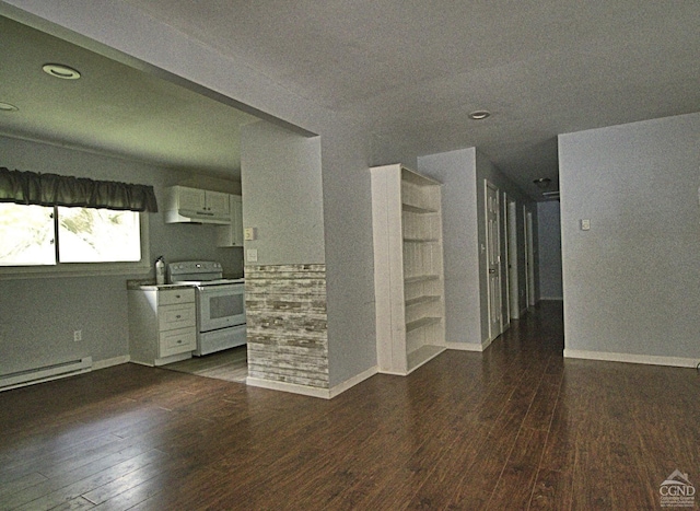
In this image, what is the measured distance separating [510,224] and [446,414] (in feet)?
15.3

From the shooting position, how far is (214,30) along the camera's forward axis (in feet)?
7.32

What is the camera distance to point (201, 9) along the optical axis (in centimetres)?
205

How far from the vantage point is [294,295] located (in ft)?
11.5

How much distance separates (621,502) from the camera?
185cm

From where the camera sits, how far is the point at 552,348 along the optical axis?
4770mm

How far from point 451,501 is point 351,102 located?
280 centimetres

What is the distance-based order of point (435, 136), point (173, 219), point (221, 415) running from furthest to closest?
point (173, 219) → point (435, 136) → point (221, 415)

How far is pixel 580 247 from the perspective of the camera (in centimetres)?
432

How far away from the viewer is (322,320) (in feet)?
11.1

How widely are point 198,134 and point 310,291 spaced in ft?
6.47

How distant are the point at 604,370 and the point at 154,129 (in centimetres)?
473

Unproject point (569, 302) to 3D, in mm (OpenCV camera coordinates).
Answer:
(2294, 492, 4359)

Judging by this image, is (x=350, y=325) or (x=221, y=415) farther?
(x=350, y=325)

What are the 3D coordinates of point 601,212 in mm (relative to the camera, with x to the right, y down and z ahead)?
(2541, -432, 4219)

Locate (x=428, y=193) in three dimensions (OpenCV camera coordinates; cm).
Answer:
(92, -74, 492)

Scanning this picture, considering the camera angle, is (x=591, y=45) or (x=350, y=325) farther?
(x=350, y=325)

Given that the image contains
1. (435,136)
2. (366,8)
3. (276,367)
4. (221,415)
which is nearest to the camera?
(366,8)

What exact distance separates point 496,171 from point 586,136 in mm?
1534

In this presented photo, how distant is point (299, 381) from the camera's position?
3.48 metres

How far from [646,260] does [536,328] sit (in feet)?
7.49

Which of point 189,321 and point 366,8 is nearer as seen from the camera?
point 366,8

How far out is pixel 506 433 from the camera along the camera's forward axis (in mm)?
2572
